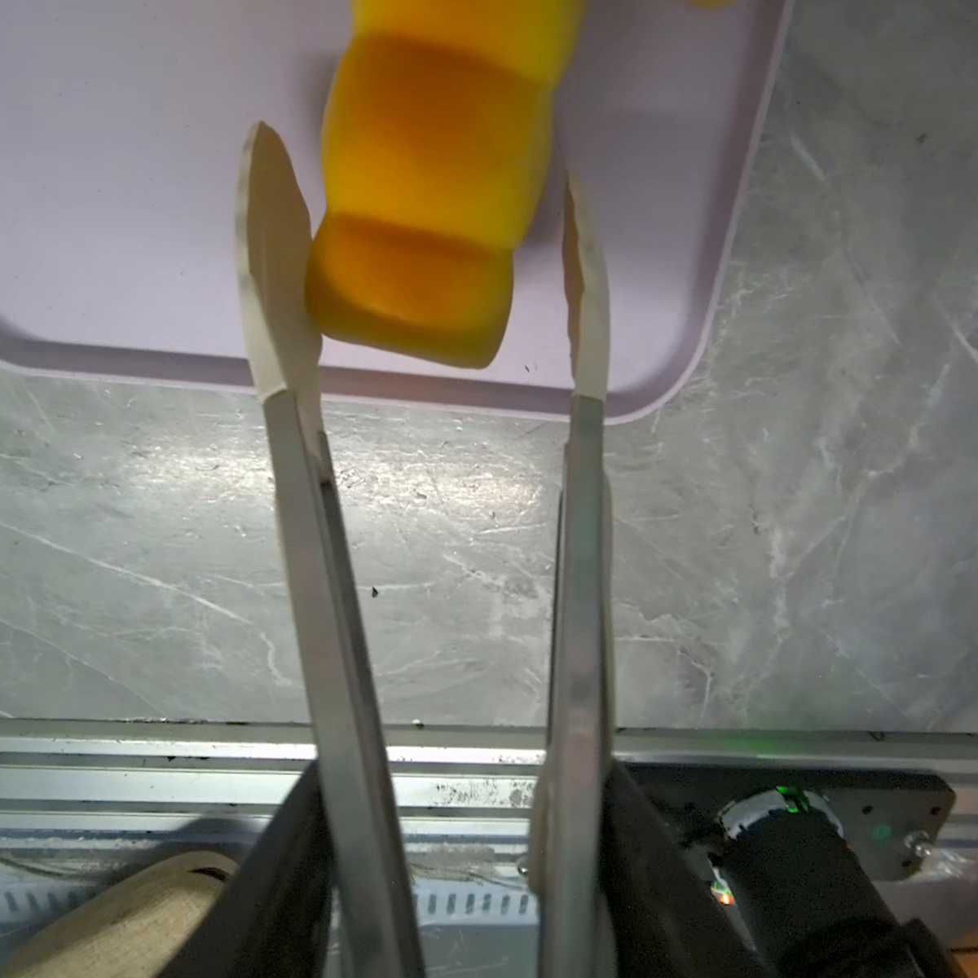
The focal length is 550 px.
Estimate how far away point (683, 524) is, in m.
0.24
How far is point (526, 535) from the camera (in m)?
0.24
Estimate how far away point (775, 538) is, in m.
0.24
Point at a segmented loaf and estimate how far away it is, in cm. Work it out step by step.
Pixel: (429, 212)
Endpoints: (321, 139), (544, 189)
Apparent size = sqrt((544 - 321)^2 + (189 - 139)^2) = 229 px
Real size: about 5.1 cm
Depth = focal length * real size / apparent size = 550 * 5.1 / 229 = 12.2 cm
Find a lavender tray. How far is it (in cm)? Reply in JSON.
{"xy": [64, 169], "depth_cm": 17.8}
